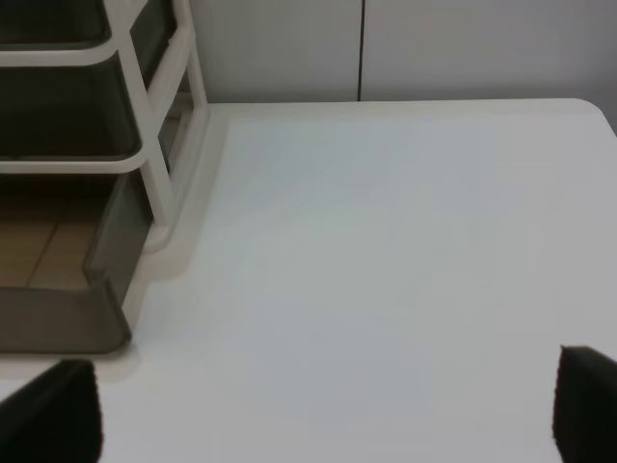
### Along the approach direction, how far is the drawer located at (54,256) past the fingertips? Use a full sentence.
Depth-wise, along the approach, the drawer located at (54,256) lies in front of the fingers by 35.8 centimetres.

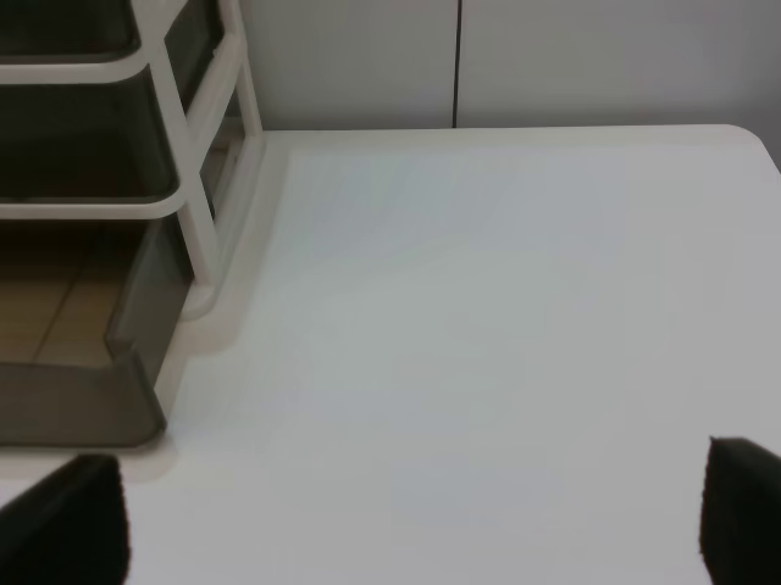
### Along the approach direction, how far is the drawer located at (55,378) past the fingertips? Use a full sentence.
Depth-wise, along the approach, the drawer located at (55,378) lies in front of the fingers by 25.7 centimetres.

